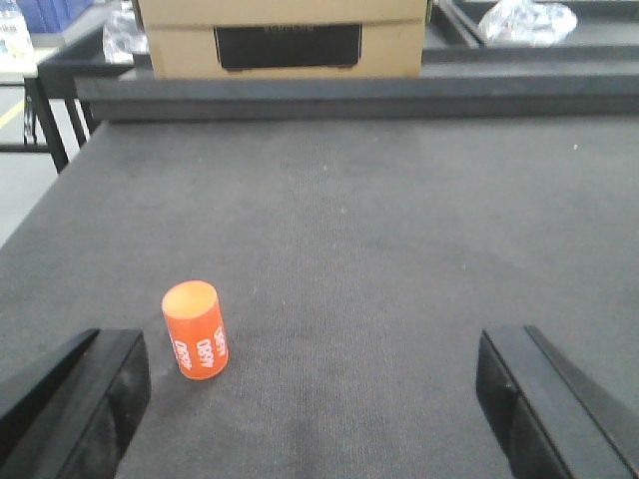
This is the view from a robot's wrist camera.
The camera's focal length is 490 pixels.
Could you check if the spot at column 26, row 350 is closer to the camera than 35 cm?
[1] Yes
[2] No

2

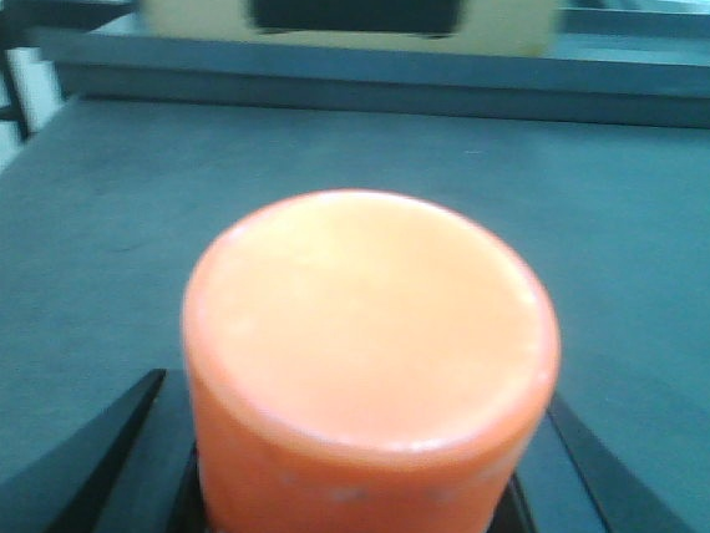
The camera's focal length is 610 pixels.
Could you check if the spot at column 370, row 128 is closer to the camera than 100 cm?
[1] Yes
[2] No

1

